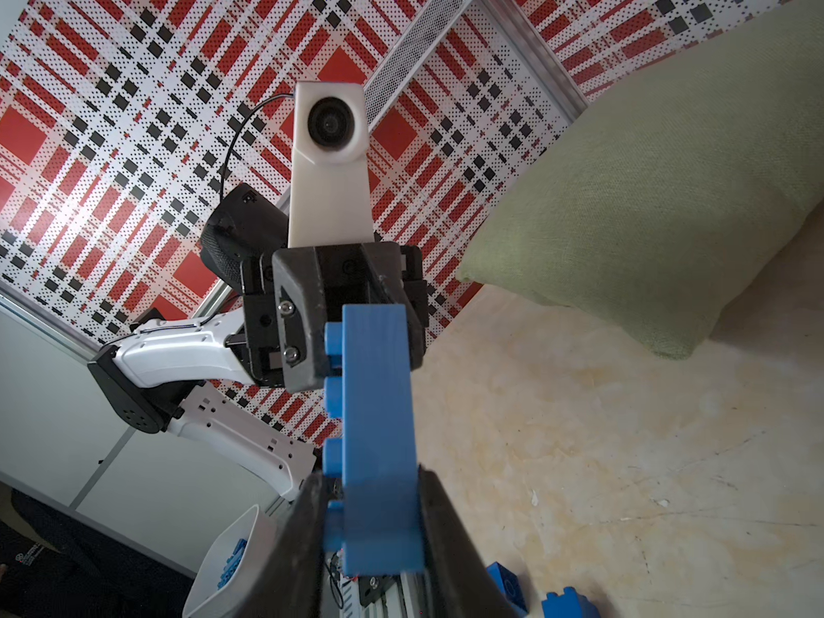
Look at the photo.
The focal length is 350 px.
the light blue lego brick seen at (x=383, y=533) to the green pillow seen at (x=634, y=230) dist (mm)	355
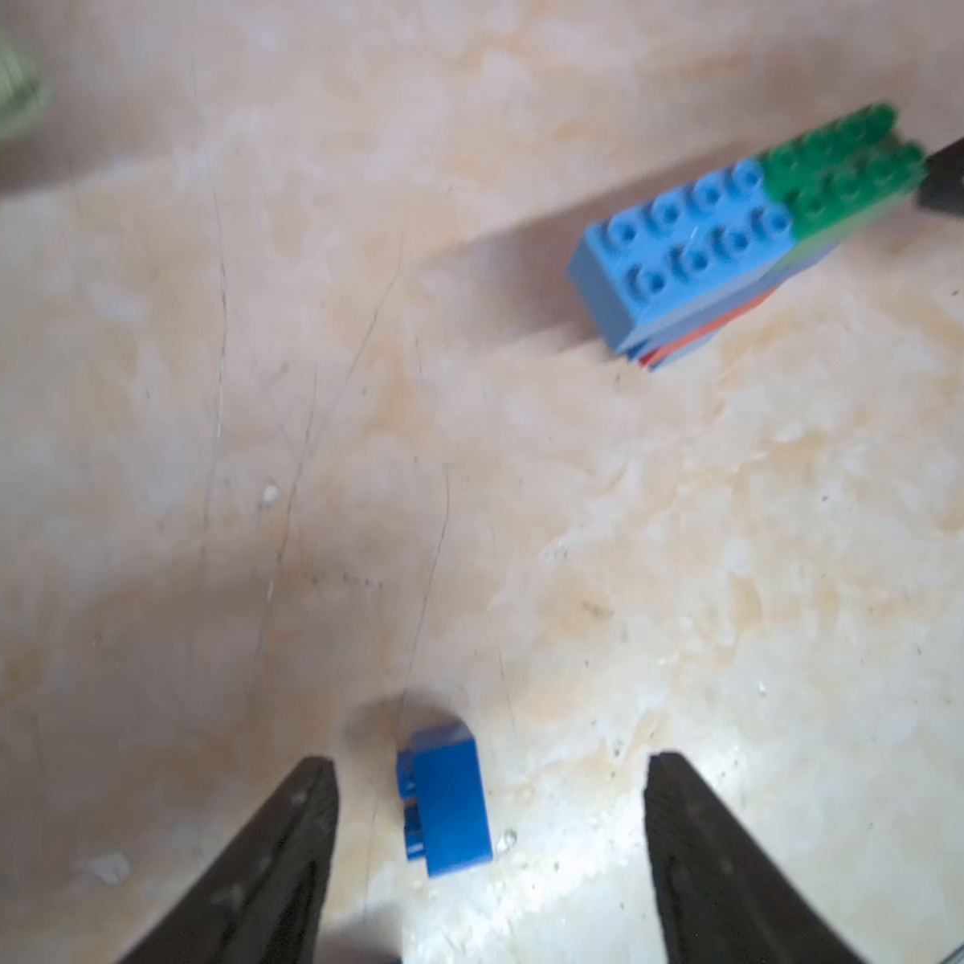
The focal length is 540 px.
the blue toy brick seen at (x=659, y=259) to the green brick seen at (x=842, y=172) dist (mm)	74
